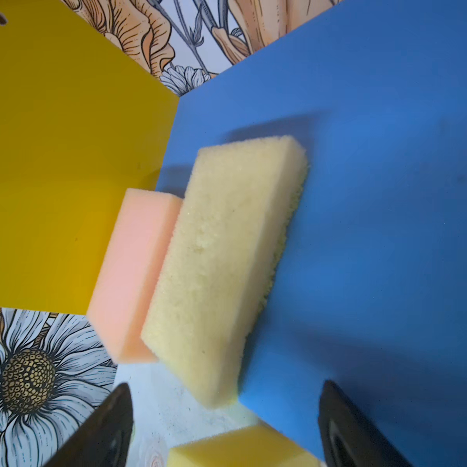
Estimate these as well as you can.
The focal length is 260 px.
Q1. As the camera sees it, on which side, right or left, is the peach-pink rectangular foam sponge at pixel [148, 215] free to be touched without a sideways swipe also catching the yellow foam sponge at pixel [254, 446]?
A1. left

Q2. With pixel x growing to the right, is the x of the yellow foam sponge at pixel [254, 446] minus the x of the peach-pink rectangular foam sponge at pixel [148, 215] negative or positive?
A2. positive

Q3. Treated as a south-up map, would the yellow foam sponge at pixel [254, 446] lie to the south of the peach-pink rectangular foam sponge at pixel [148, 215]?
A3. no

